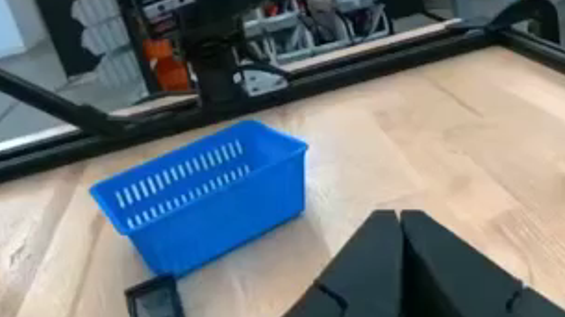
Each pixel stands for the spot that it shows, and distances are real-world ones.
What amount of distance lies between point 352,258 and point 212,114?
2.231 feet

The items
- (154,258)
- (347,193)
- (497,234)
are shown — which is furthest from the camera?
(347,193)

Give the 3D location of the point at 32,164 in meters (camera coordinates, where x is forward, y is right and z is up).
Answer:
(0.749, -0.297, -0.006)

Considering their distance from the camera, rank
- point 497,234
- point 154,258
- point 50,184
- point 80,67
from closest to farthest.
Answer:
point 497,234 < point 154,258 < point 50,184 < point 80,67

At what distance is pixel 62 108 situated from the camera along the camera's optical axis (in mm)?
736

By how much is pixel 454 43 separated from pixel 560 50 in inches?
5.85

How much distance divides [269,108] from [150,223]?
0.359m

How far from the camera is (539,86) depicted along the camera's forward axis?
1.953ft

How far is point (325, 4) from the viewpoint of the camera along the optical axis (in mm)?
2248

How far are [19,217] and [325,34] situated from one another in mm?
1803

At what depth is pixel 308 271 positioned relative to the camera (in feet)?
1.366

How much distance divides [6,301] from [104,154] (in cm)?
28.1

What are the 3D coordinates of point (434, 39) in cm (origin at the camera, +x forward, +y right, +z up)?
(78.5, 20.5, 16.0)

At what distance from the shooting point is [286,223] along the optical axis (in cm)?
48.4

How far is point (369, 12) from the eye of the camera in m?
2.231

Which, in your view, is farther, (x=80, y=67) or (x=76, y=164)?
(x=80, y=67)

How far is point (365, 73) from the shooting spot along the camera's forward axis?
2.477 ft

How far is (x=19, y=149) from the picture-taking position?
0.798 meters

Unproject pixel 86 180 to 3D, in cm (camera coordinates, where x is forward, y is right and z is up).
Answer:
(68.8, -21.5, -2.4)

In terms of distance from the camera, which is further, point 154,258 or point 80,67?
point 80,67

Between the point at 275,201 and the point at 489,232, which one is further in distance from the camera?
the point at 275,201

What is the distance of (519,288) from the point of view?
0.071 metres

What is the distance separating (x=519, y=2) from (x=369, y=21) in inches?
60.52
